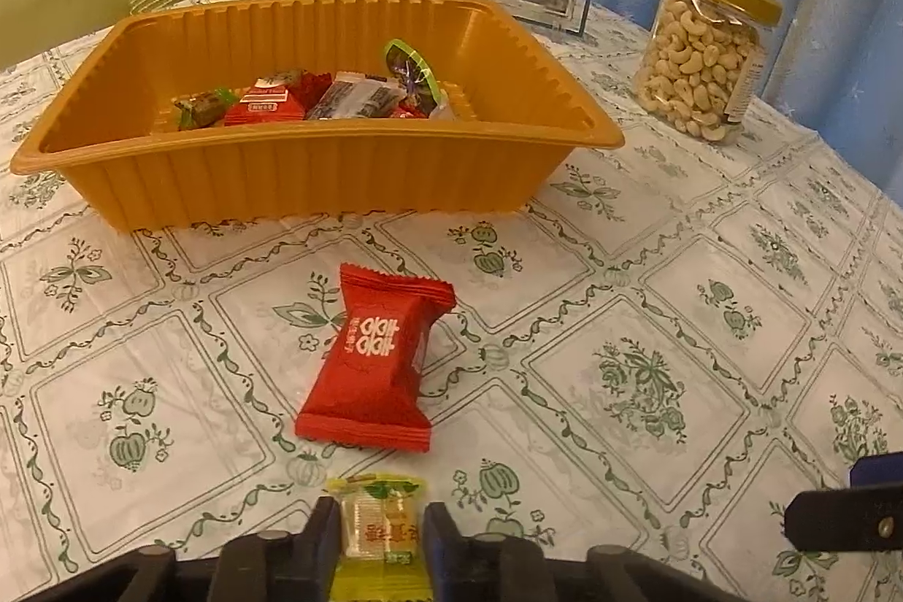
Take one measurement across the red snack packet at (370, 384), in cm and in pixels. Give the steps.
Actual size: about 6.3 cm
Edges: (359, 447), (391, 274)
Apparent size = sqrt((391 - 359)^2 + (447 - 274)^2) = 176 px
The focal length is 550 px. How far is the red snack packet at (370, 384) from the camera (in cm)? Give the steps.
Depth = focal length * actual size / apparent size = 550 * 6.3 / 176 = 19.7 cm
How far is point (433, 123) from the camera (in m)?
0.20
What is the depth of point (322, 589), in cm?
9.6
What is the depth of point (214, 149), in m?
0.20
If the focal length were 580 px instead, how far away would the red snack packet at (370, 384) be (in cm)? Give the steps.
Depth = focal length * actual size / apparent size = 580 * 6.3 / 176 = 20.8 cm
